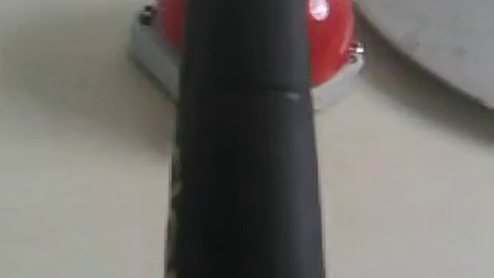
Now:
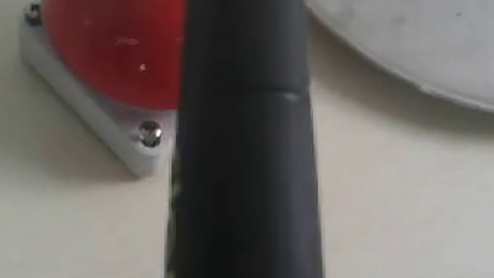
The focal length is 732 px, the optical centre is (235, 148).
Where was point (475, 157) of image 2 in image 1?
out of view
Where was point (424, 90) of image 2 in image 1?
[489, 106]
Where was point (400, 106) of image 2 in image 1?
[462, 122]
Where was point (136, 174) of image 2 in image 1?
hidden
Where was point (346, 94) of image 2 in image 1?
[414, 108]
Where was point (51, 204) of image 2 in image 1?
[155, 173]
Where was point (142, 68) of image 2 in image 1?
hidden
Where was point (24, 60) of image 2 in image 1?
[132, 56]
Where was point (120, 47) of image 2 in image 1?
hidden
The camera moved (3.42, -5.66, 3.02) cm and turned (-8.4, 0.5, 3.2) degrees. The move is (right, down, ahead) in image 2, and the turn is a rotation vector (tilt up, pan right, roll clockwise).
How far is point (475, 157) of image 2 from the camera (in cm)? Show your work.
Match in image 1: out of view, so can't triangulate
Estimated depth ~ 34.2 cm
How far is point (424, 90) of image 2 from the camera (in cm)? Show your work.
Match in image 1: (489, 106)
Lens distortion: small
With the camera's turn undone = (489, 106) rotated by (8.4, -0.5, -3.2) degrees = (481, -17)
Shift in y = -17 - 90 = -107 px
Pixels from centre = -17 - 148 = -165 px
Depth = (focal length * move down - pixels from centre * move ahead) / shift = (732 * (-5.66) - (-165) * 3.02) / (-107) = (-4143.12 - (-498.3)) / (-107) = -3644.82 / (-107) = 34.1 cm
